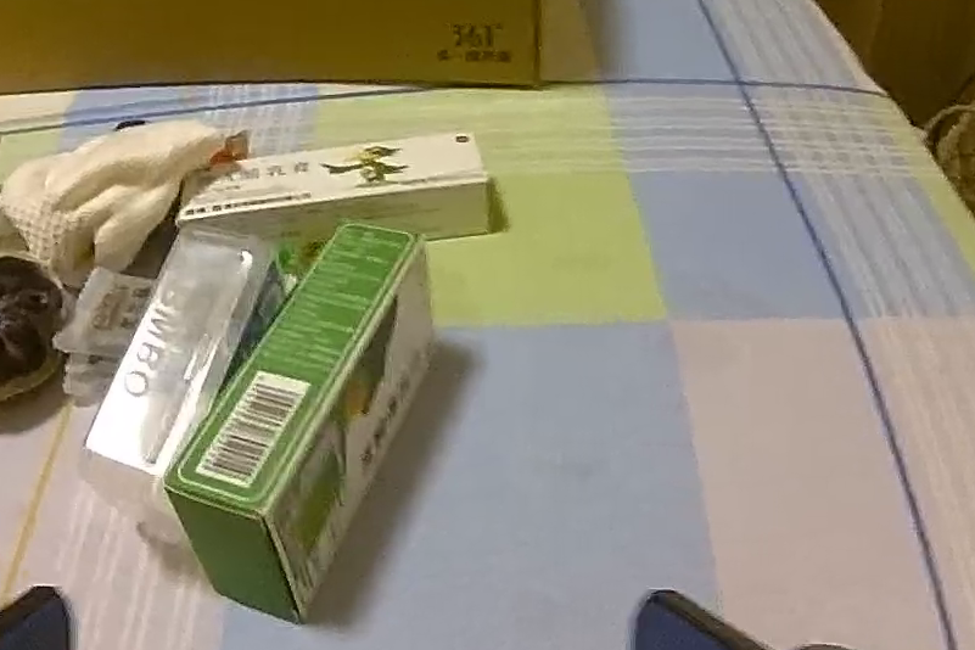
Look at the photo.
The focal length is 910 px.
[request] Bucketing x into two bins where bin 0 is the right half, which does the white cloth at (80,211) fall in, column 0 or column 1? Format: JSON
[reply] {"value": "column 1"}
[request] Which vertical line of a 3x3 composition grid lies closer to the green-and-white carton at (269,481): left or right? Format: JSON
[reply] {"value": "left"}
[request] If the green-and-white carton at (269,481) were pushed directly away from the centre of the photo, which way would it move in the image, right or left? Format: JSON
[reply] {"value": "left"}
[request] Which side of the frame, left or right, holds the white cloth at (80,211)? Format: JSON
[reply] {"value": "left"}
